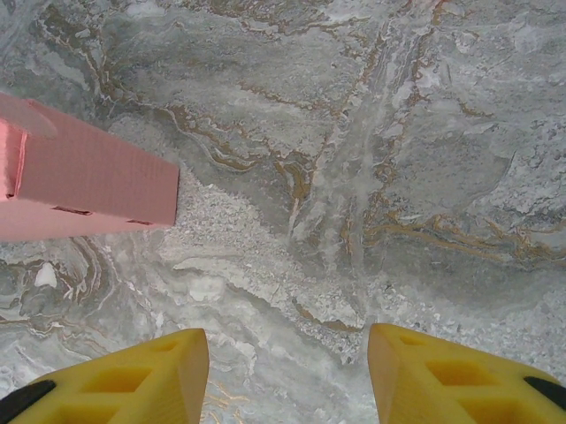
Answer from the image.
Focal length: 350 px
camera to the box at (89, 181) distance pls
0.162 meters
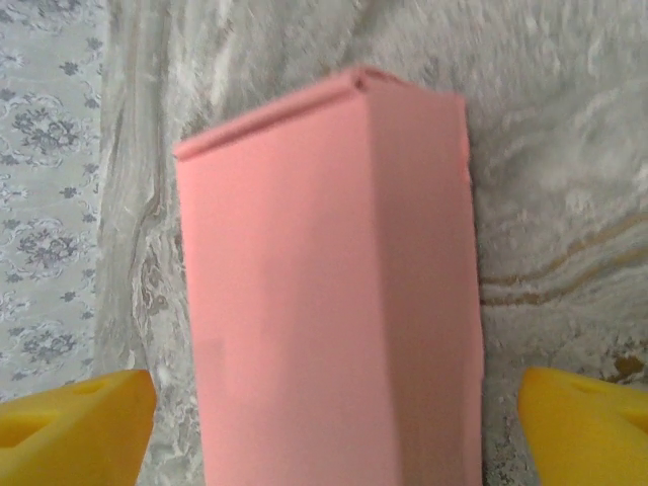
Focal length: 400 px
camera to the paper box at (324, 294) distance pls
0.105 meters
